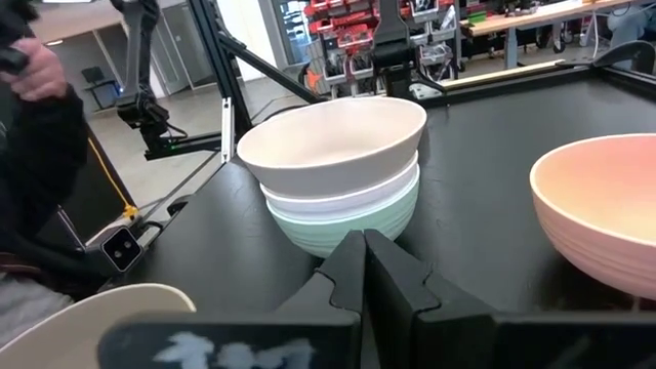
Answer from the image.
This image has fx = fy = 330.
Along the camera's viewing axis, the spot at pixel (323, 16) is 2248 mm out.
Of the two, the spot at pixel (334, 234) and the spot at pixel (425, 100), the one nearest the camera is the spot at pixel (334, 234).
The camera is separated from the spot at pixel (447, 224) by 341 mm.
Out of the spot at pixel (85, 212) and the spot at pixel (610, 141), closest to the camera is the spot at pixel (610, 141).
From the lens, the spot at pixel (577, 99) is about 531 mm away.
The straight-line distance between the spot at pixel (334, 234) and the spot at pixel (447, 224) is 142 mm.
